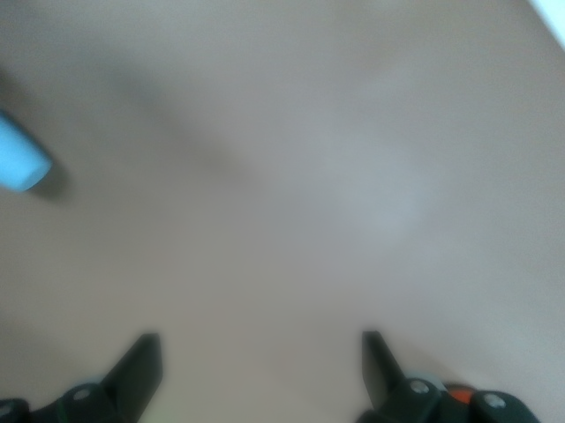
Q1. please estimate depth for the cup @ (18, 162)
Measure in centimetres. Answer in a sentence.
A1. The camera depth at the cup @ (18, 162) is 42.6cm.

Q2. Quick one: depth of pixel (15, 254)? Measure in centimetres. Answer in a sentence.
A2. Pixel (15, 254) lies at roughly 49.7cm from the camera.

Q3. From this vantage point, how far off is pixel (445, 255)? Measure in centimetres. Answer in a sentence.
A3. Relative to the camera, pixel (445, 255) sits at a depth of 53.0cm.

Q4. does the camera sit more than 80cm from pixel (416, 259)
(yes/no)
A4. no

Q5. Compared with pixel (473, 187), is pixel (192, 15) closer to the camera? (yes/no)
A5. yes

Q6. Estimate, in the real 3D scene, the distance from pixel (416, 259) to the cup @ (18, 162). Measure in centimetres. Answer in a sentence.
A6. Measured point to point, pixel (416, 259) and the cup @ (18, 162) are 56.6cm apart.

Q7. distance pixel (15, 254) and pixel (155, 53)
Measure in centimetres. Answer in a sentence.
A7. The distance separating pixel (15, 254) and pixel (155, 53) is roughly 35.7cm.

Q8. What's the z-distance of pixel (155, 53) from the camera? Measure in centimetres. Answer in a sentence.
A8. In camera coordinates, pixel (155, 53) has a depth of 44.1cm.

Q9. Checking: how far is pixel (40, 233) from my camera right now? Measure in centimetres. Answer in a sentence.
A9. From where the picture was taken, pixel (40, 233) is about 49.3cm away.

